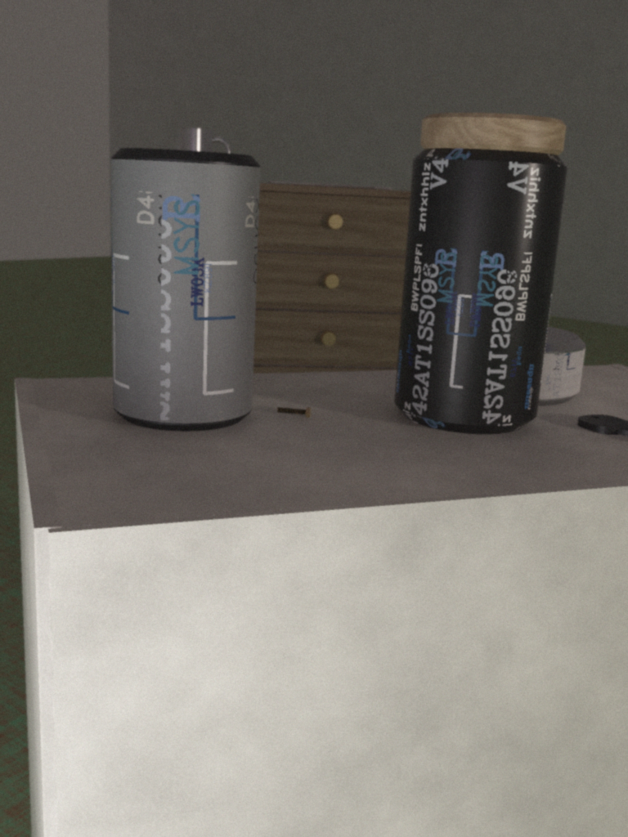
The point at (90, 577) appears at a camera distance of 11.3 inches.
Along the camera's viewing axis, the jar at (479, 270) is 15.5 inches out.
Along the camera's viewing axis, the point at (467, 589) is 13.4 inches out.
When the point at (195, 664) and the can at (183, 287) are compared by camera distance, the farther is the can at (183, 287).
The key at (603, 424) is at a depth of 17.1 inches.
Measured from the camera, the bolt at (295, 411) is 17.0 inches away.
